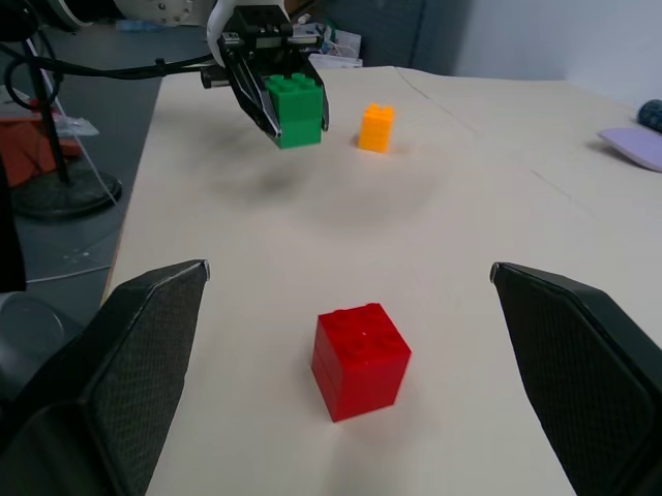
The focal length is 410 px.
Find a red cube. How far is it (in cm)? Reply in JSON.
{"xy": [362, 353], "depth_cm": 16.1}
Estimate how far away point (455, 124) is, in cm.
51.4
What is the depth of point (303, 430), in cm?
16.8
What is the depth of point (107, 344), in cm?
6.0
